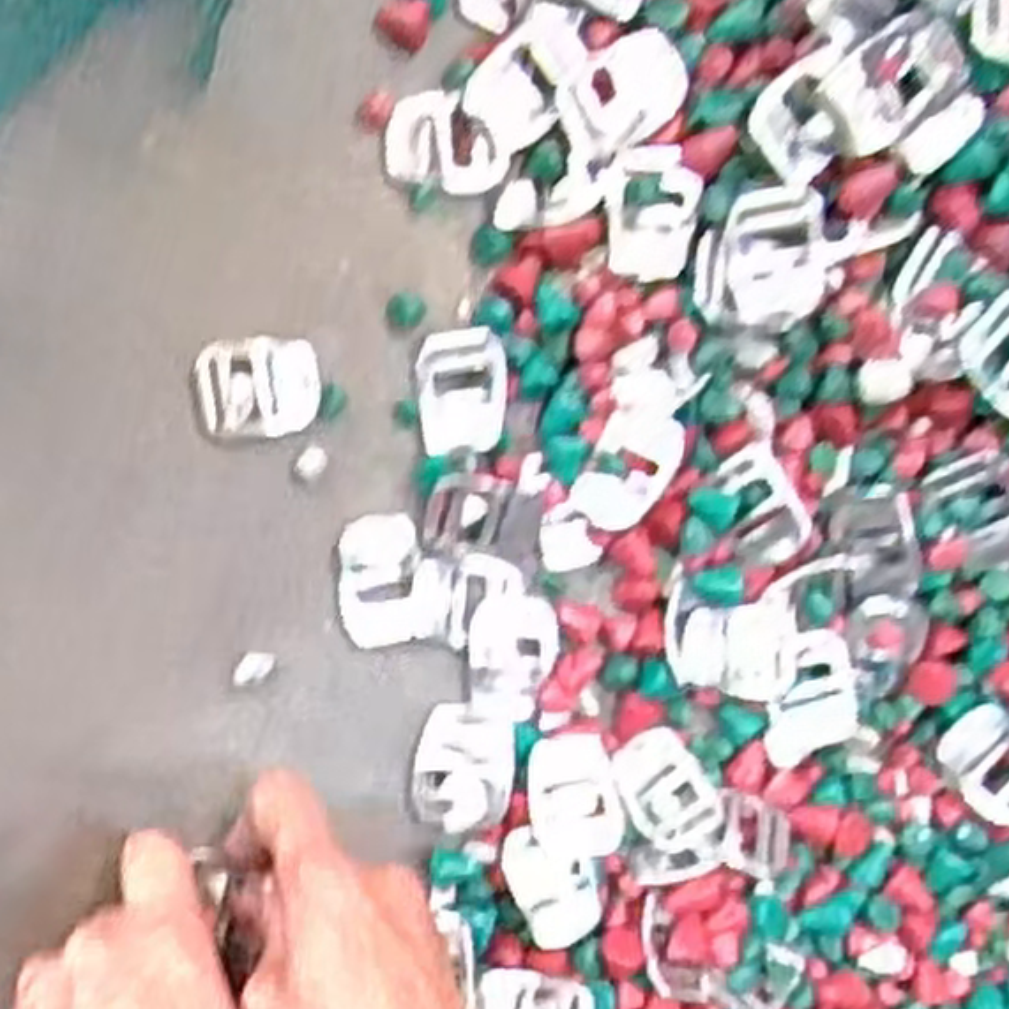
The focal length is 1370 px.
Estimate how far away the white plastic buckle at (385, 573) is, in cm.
45.2
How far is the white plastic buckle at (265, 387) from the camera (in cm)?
45.9
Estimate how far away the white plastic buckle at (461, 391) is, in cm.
45.7
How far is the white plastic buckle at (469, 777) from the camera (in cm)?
45.3
